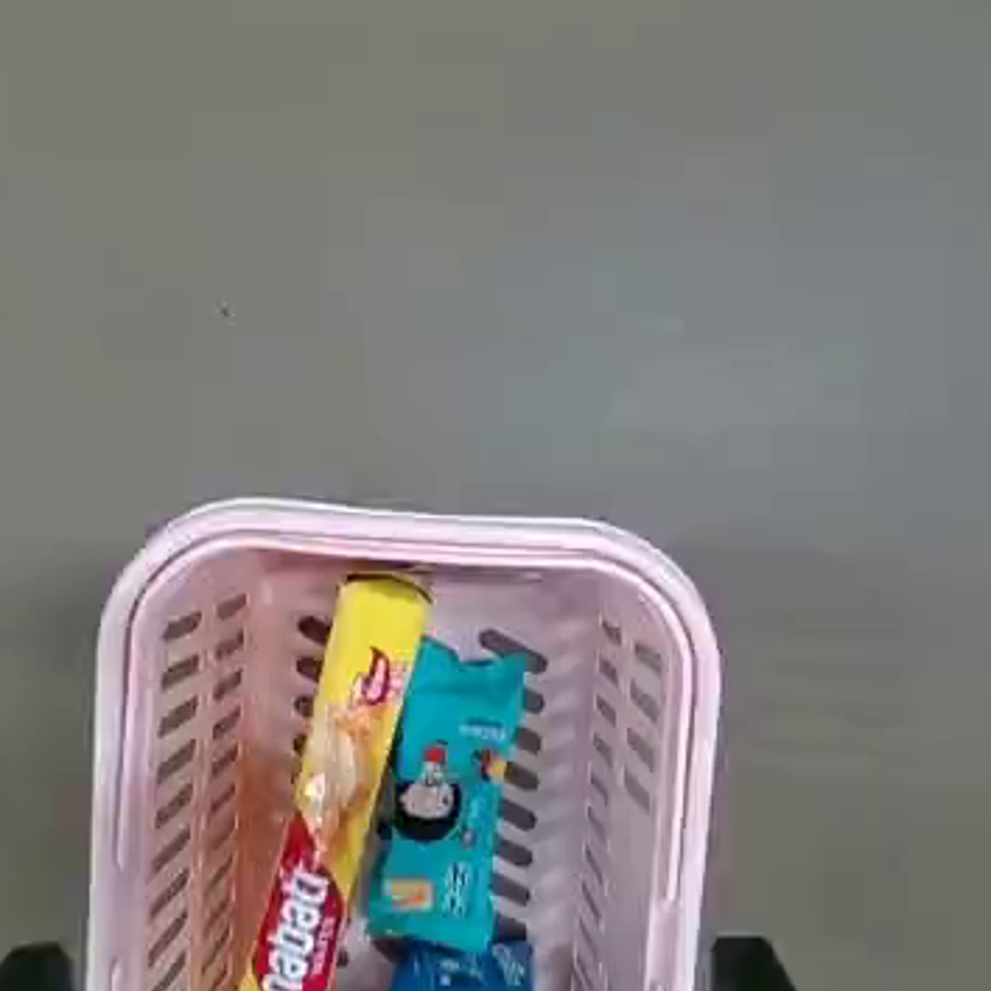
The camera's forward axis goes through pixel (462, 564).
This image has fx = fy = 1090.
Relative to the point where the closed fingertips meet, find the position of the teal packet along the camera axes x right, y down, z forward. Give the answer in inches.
[0.3, 0.3, 12.3]

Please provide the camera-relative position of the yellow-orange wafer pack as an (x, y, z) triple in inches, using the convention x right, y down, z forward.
[-1.2, 0.7, 15.7]

